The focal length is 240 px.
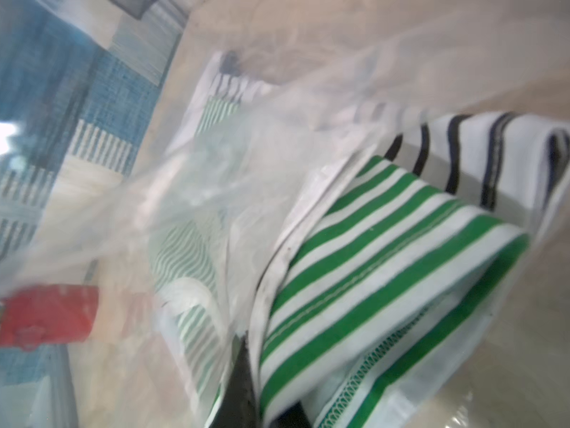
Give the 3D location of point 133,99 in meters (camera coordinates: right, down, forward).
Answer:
(-0.345, -0.242, 0.508)

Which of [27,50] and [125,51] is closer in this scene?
[27,50]

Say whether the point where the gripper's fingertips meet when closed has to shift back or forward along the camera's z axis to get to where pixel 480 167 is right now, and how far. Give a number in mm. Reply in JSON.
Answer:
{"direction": "forward", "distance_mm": 24}

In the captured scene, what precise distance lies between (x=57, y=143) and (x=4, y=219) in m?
0.162

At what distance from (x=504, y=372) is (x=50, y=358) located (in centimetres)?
59.7

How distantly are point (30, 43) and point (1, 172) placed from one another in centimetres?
22.0

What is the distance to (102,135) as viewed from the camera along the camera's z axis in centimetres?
47.7

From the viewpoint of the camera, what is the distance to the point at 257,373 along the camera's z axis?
0.078 metres

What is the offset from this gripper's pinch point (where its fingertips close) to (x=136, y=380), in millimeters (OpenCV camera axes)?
(-159, 126, 162)

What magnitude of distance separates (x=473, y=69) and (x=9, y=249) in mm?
696

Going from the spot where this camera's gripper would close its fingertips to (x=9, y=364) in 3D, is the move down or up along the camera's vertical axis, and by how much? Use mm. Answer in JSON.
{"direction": "down", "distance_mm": 191}

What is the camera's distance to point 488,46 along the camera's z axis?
0.478 ft

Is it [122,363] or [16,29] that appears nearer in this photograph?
[122,363]

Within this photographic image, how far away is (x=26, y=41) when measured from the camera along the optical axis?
369 millimetres

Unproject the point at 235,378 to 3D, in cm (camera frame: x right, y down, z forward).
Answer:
(-1.5, 4.5, 7.0)

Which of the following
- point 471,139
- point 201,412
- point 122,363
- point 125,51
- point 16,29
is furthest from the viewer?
point 125,51

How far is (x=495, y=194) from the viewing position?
115 millimetres

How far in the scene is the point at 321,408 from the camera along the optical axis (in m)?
0.103

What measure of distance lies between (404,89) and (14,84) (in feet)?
1.979

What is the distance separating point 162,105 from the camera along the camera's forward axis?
45.1 centimetres

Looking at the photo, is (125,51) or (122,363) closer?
(122,363)

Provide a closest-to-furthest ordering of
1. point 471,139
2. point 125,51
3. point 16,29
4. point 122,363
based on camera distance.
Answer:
point 471,139 < point 122,363 < point 16,29 < point 125,51

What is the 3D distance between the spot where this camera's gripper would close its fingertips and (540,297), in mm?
117

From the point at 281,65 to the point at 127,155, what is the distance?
44.8cm

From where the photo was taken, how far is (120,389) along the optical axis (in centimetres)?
27.6

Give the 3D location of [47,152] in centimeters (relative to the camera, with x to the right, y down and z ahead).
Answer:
(-46.2, -11.2, 41.6)

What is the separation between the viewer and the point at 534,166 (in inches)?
4.27
